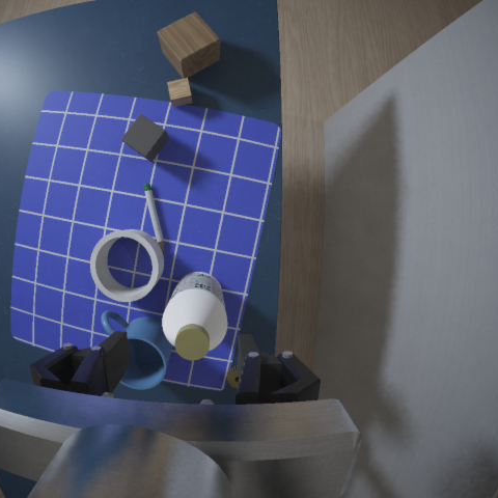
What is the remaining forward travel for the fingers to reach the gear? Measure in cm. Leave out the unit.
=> 25.4
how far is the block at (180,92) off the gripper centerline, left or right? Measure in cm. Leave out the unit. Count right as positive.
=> -3.5
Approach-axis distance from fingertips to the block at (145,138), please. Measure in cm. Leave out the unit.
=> 22.2
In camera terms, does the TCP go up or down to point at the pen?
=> up
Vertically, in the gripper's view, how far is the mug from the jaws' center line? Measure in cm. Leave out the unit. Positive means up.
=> -12.0
